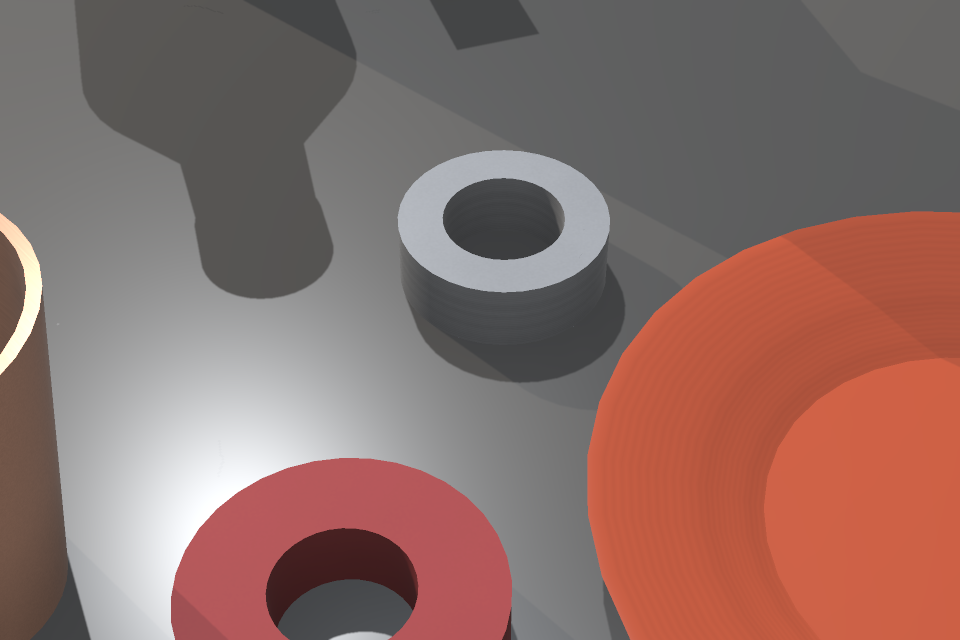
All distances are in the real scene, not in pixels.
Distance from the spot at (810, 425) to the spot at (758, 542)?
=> A straight line from the spot at (758, 542) to the spot at (810, 425) would be 4.0 cm long.
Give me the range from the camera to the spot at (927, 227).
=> Looking through the camera, the spot at (927, 227) is about 41.8 cm away.
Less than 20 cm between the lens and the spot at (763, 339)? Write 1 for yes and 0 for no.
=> 0
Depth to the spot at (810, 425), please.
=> The estimated depth of the spot at (810, 425) from the camera is 38.5 cm.
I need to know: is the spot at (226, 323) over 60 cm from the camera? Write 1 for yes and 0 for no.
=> 0
